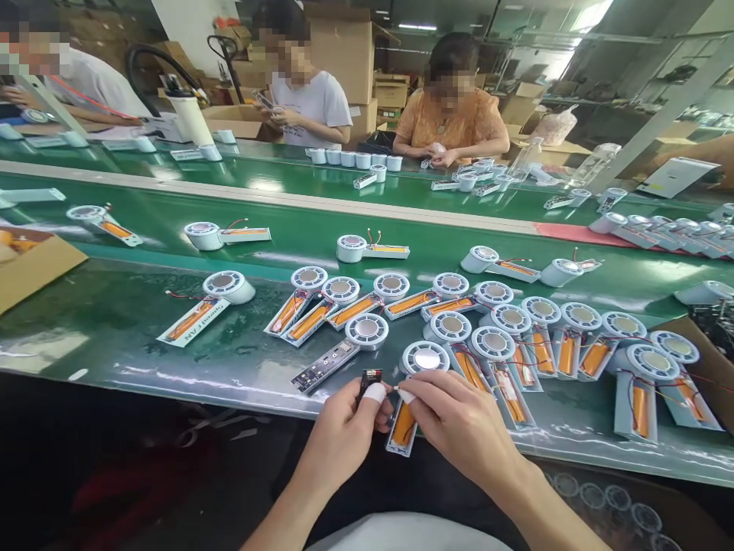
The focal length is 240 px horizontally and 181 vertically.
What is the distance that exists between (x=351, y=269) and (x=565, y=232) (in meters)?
0.626

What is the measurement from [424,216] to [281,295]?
510mm

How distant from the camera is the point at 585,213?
0.845 meters

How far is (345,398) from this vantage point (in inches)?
10.03

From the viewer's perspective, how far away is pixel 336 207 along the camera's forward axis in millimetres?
726

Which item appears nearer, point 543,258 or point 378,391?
point 378,391

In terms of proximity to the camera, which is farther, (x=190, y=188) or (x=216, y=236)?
(x=190, y=188)

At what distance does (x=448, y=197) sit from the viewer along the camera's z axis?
2.815 feet

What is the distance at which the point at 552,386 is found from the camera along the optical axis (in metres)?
0.334

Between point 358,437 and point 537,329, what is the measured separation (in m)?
0.319

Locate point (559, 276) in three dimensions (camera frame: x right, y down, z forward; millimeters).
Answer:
(386, 3, 463)

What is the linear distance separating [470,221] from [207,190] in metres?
0.802

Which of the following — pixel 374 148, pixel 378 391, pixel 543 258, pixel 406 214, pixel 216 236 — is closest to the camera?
pixel 378 391

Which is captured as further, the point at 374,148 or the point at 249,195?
the point at 374,148

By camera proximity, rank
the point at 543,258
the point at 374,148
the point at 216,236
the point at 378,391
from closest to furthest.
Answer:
the point at 378,391 < the point at 216,236 < the point at 543,258 < the point at 374,148

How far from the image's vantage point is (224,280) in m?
0.392

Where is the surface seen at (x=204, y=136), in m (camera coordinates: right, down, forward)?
(-0.667, -0.761, 1.036)

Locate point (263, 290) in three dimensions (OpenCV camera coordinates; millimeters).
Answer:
(-187, 37, 450)

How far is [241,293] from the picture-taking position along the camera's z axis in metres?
0.405

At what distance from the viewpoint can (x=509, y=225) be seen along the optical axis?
2.196 ft

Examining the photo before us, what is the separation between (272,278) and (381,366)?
289 millimetres

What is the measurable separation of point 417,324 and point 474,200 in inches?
29.25

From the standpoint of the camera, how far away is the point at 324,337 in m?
0.380
